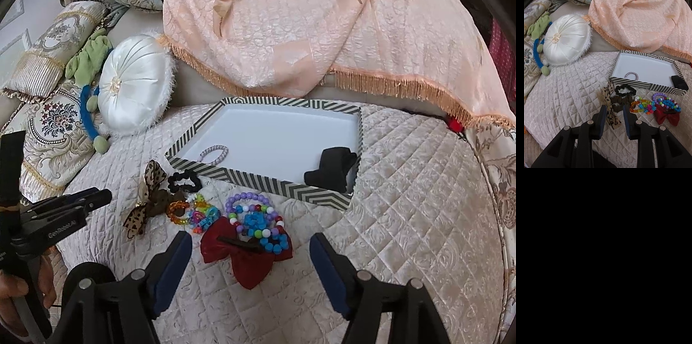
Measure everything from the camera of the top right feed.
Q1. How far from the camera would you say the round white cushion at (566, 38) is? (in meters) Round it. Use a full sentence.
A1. Seen from the camera, the round white cushion at (566, 38) lies at a depth of 0.36 meters.

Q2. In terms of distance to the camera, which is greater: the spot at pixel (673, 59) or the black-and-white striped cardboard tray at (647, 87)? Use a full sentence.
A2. Between the spot at pixel (673, 59) and the black-and-white striped cardboard tray at (647, 87), the one lying at greater depth is the spot at pixel (673, 59).

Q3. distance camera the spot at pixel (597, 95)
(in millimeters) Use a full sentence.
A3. In camera coordinates, the spot at pixel (597, 95) has a depth of 268 millimeters.

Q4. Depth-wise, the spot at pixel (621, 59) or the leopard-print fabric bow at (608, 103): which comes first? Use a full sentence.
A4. Between the spot at pixel (621, 59) and the leopard-print fabric bow at (608, 103), the lens is nearest to the leopard-print fabric bow at (608, 103).

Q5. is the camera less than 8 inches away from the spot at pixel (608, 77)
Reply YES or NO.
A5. NO.

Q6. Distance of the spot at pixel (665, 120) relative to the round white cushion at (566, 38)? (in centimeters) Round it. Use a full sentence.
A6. The spot at pixel (665, 120) lies at a distance from the round white cushion at (566, 38) of about 59 centimeters.

